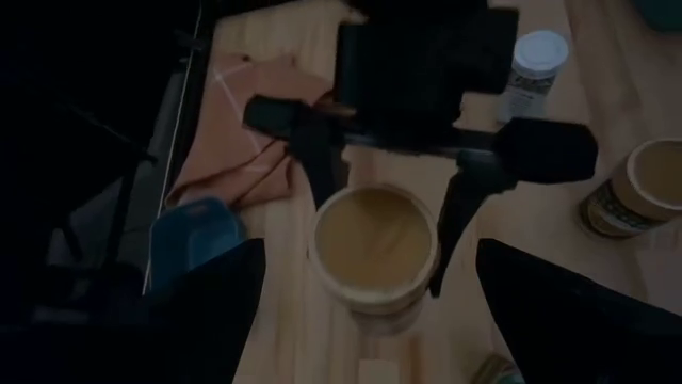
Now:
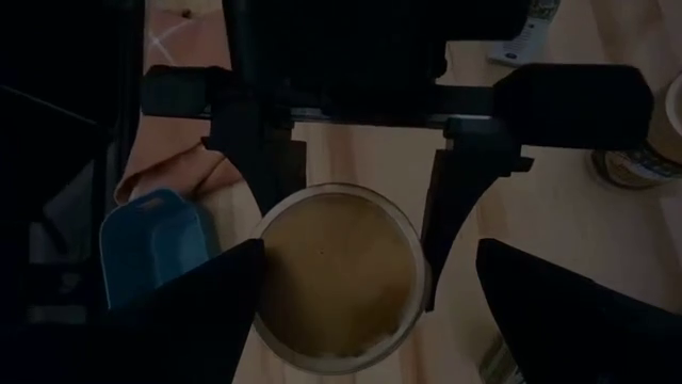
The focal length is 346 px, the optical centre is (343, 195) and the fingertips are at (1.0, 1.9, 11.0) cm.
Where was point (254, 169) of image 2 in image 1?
[317, 170]
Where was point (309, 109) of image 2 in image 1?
[358, 135]
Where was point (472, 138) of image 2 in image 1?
[476, 164]
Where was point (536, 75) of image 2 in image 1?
[521, 125]
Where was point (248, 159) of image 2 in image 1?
[315, 163]
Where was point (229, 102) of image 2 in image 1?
[305, 124]
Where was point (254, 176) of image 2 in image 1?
[317, 175]
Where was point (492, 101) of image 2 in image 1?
[494, 142]
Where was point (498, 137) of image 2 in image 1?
[494, 165]
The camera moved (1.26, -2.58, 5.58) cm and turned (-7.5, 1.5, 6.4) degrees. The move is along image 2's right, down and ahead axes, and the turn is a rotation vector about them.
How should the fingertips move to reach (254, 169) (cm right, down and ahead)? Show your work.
Same point in image 1: (317, 170)
Lens distortion: small
Without the rotation = (317, 170) rotated by (7.5, -1.5, -6.4) degrees = (302, 127)
Parallax in x = 302 − 254 = 48 px
Pixels from centre = 302 − 343 = -41 px
Depth = (focal length × move right − pixels from centre × move ahead) / parallax = (346 × 1.26 − (-41) × 5.58) / 48 = (435.96 − (-228.78)) / 48 = 664.74 / 48 = 13.8 cm
Right of the camera = (x − centre x) × depth / focal length = (254 − 343) × 13.8 / 346 = -3.5 cm
Down from the camera = (y − centre y) × depth / focal length = (169 − 195) × 13.8 / 346 = -1.0 cm
From the fingertips = (right, down, depth) − fingertips = (-3.5, -1.0, 13.8) − (1.0, 1.9, 11.0) = (-4.5, -2.9, 2.8) cm
Between the fingers? no
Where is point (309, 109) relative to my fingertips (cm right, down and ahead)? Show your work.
Same point in image 1: (358, 135)
Lens distortion: small
Without the rotation = (358, 135) rotated by (7.5, -1.5, -6.4) degrees = (340, 86)
Parallax in x = 340 − 309 = 31 px
Pixels from centre = 340 − 343 = -3 px
Depth = (focal length × move right − pixels from centre × move ahead) / parallax = (346 × 1.26 − (-3) × 5.58) / 31 = (435.96 − (-16.74)) / 31 = 452.7 / 31 = 14.6 cm
Right of the camera = (x − centre x) × depth / focal length = (309 − 343) × 14.6 / 346 = -1.4 cm
Down from the camera = (y − centre y) × depth / focal length = (109 − 195) × 14.6 / 346 = -3.6 cm
From the fingertips = (right, down, depth) − fingertips = (-1.4, -3.6, 14.6) − (1.0, 1.9, 11.0) = (-2.4, -5.5, 3.6) cm
Between the fingers? no
